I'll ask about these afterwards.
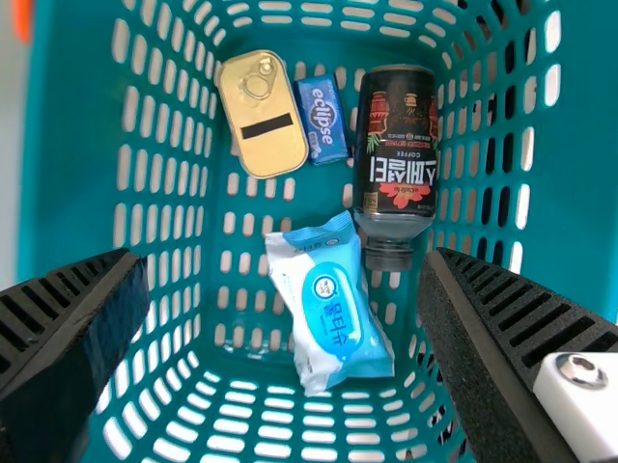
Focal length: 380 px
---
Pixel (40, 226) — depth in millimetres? About 163 millimetres
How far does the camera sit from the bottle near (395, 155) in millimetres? About 290 millimetres
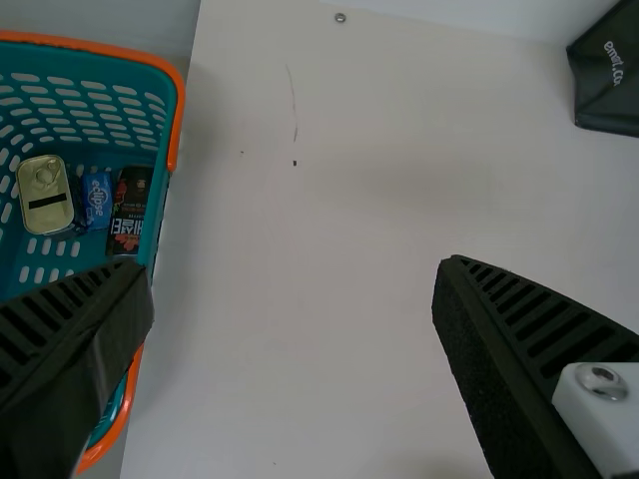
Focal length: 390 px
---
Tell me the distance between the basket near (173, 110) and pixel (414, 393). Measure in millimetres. About 357 millimetres
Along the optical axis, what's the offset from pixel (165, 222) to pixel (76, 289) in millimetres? About -302 millimetres
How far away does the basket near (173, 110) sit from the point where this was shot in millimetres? About 356 millimetres
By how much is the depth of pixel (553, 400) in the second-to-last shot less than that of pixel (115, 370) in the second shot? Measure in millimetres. 30 millimetres
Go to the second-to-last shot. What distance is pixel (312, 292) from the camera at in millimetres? About 308 millimetres
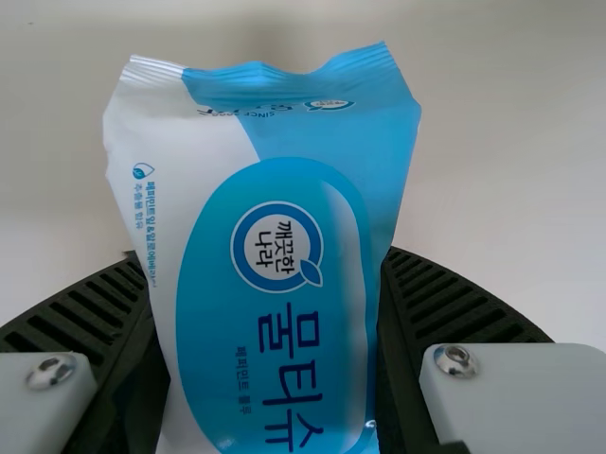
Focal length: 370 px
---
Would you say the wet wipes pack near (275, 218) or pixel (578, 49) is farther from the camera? Pixel (578, 49)
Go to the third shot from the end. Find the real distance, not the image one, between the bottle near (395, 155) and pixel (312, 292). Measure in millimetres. About 127 millimetres
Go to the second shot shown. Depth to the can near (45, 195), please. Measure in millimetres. About 471 millimetres
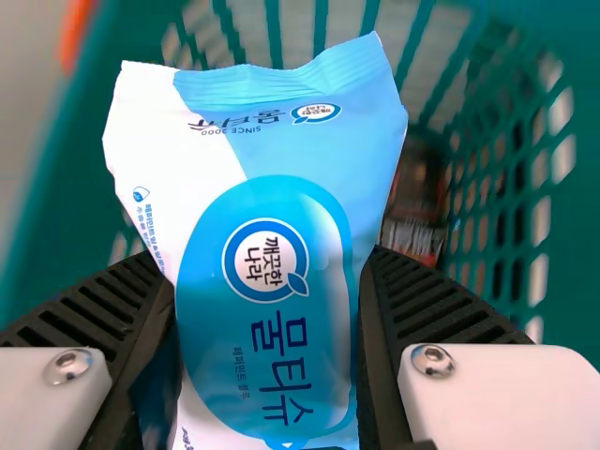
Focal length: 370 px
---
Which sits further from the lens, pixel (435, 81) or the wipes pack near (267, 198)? Pixel (435, 81)
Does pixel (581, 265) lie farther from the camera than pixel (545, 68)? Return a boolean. False
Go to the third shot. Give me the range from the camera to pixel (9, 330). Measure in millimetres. About 76 millimetres
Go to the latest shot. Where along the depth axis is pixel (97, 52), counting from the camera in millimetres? About 165 millimetres
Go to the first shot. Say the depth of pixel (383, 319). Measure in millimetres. About 366 millimetres
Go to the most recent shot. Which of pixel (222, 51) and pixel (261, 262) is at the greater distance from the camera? Pixel (222, 51)
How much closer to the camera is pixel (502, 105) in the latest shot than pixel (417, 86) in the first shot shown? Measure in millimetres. 39 millimetres
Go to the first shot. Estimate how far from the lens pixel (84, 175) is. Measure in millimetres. About 184 millimetres
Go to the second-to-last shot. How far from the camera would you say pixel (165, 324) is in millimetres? About 85 millimetres
